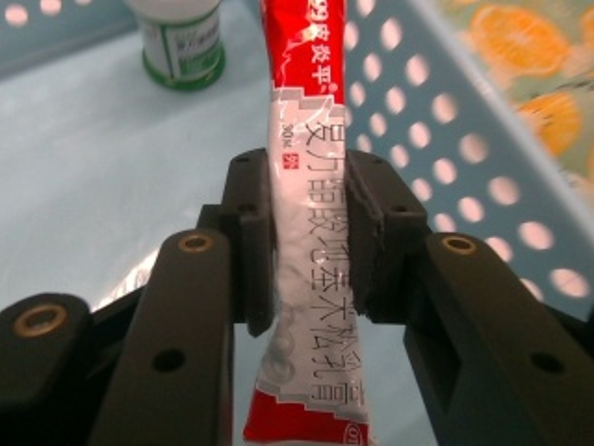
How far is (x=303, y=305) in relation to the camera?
0.091m

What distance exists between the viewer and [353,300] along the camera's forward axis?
91mm

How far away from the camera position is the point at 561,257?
0.112 m

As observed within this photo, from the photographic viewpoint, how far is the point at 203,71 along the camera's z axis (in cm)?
18.3

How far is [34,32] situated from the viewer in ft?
0.575

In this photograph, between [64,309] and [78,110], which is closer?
[64,309]

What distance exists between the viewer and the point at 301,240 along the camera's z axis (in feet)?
0.290

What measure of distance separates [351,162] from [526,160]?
1.92 inches

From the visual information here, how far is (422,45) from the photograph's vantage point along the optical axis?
0.121 metres

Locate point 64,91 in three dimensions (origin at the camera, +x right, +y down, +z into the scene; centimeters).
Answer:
(-10.8, -6.1, 18.1)

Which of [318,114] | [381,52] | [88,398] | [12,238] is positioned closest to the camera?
[88,398]

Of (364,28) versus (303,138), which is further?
(364,28)

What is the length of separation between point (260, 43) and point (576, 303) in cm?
17.3

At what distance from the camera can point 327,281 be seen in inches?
3.56

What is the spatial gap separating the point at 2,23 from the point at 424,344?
205mm

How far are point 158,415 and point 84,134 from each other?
0.165 m

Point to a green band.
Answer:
(186, 82)

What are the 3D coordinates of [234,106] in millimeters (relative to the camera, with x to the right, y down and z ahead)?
(-30, -55, 191)
